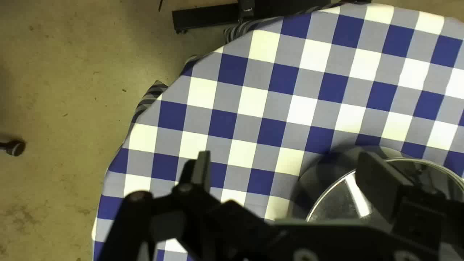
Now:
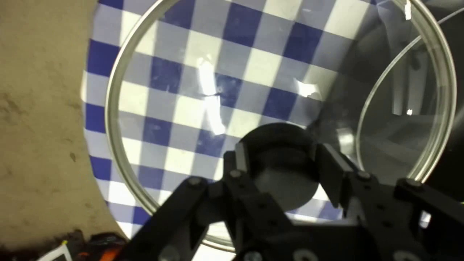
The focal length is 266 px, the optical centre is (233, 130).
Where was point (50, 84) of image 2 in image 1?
[64, 194]
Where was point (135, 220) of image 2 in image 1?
out of view
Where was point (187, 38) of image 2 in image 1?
hidden
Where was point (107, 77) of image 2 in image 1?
hidden
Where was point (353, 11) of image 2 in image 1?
[293, 159]
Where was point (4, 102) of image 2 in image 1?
[21, 214]
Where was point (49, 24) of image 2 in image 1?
[68, 143]
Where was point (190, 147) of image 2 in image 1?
out of view
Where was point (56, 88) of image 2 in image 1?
[69, 197]
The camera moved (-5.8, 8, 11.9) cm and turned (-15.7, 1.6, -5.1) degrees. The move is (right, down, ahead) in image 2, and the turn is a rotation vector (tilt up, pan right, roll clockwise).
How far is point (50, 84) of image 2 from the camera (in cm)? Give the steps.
In image 1: (64, 194)
Lens distortion: small
Corrected for the turn = (64, 194) rotated by (15.7, -1.6, 5.1) degrees = (55, 105)
Disparity in y = 105 - 84 = 21 px
Pixels from centre = 105 - 130 = -25 px
Depth = (focal length × move down - pixels from centre × move ahead) / disparity = (266 × 8 - (-25) × 11.9) / 21 = (2128 - (-297.5)) / 21 = 2425.5 / 21 = 115.5 cm
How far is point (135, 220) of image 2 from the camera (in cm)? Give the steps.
In image 1: out of view, so can't triangulate
Depth by eye ≈ 48.2 cm
